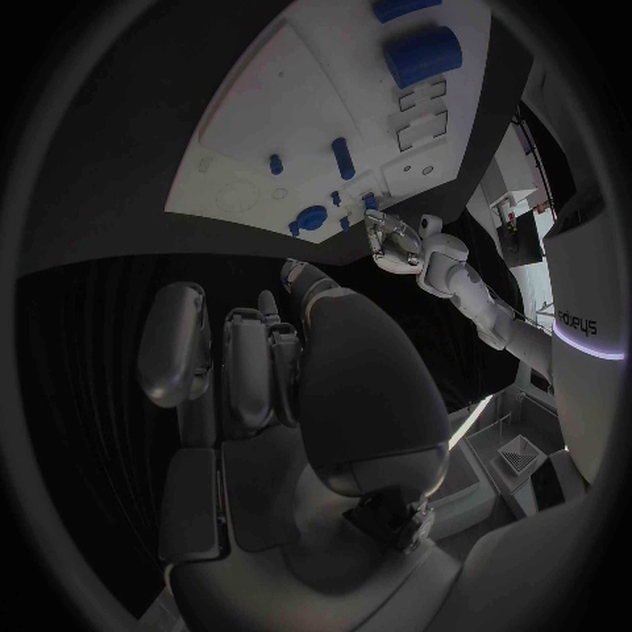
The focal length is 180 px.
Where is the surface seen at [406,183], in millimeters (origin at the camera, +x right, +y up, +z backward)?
(183, 205, -277)

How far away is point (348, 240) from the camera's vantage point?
21.91 inches

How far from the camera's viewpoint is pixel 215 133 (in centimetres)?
10.7

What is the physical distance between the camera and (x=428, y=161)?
0.212 meters

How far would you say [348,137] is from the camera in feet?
0.514

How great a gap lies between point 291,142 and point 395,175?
0.659ft

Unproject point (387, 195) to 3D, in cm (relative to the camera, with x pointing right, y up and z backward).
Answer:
(15.8, 19.9, -31.4)

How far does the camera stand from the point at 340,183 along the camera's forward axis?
0.259 metres

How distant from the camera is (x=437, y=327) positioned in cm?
102.8

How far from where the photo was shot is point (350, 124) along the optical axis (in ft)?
0.460

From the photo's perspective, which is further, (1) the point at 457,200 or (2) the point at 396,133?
(1) the point at 457,200

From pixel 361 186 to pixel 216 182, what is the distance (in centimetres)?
22.6

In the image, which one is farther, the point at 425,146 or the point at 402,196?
the point at 402,196

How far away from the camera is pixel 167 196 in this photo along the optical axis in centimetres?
16.0

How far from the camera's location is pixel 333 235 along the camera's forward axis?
0.483 metres

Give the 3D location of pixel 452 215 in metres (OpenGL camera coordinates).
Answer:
(0.532, 0.304, -0.501)

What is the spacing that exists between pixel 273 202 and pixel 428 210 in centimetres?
46.5

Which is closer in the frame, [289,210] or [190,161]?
[190,161]

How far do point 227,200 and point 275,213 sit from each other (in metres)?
0.098

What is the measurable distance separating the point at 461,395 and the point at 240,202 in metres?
1.482

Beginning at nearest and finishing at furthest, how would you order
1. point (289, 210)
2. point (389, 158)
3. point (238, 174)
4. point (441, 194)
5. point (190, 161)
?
1. point (190, 161)
2. point (238, 174)
3. point (389, 158)
4. point (289, 210)
5. point (441, 194)

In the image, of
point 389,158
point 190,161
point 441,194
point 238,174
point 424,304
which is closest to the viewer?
point 190,161

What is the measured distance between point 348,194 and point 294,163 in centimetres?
15.1
